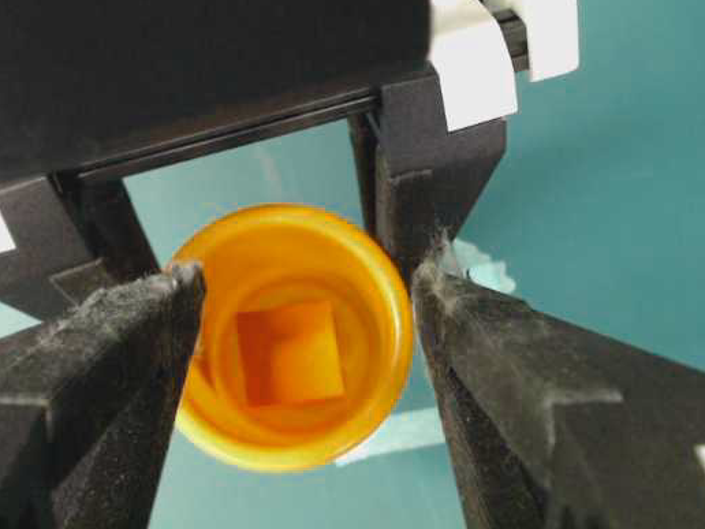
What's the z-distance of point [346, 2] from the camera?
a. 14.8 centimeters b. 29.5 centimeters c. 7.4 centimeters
c
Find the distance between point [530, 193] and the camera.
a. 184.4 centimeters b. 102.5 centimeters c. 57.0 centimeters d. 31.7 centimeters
d
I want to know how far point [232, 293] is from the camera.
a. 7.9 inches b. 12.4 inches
a
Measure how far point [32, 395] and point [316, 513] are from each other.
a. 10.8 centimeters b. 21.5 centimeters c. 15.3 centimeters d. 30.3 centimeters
b
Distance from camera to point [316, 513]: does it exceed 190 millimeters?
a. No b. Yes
b
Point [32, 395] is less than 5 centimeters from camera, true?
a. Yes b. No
b
